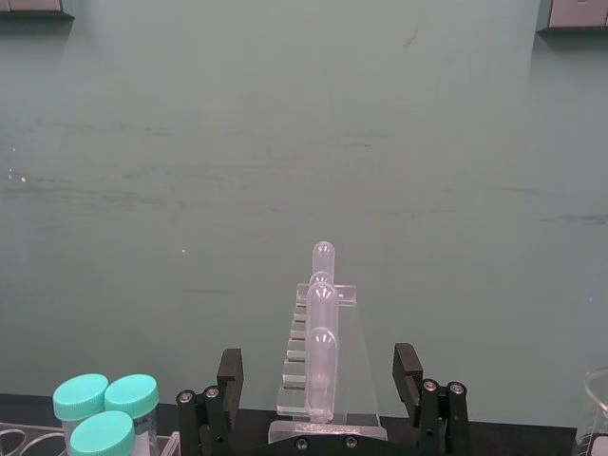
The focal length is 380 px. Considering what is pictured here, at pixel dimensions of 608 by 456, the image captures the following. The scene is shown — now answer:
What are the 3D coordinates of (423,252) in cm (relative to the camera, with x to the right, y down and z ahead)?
(23.3, 4.5, 72.1)

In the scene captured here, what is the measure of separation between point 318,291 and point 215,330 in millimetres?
691

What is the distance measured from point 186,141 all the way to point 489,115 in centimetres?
54.7

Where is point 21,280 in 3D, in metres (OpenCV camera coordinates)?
(-0.600, 0.110, 0.790)

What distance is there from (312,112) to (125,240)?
1.479ft

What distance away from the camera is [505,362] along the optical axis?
0.78 m

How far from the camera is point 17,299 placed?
0.80m

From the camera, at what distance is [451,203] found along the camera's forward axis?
691 mm

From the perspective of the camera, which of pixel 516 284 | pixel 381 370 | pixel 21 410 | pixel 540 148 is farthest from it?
pixel 381 370

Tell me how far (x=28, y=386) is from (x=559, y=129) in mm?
1232

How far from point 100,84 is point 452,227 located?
27.78 inches

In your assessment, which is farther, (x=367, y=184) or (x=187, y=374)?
(x=187, y=374)

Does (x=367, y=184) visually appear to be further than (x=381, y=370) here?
No

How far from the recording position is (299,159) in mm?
692

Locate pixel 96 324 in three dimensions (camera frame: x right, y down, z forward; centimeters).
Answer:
(-45.0, 20.8, 81.1)

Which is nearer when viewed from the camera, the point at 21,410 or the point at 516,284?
the point at 21,410

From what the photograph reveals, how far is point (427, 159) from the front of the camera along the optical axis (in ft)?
2.21

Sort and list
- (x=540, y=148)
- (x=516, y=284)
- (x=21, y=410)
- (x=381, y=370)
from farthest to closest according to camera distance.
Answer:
(x=381, y=370) > (x=516, y=284) > (x=540, y=148) > (x=21, y=410)

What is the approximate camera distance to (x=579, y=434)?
310mm

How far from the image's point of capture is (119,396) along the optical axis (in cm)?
25.1

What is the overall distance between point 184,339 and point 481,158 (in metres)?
0.70

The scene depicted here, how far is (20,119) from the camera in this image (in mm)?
708

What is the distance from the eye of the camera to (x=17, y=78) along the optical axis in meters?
0.69
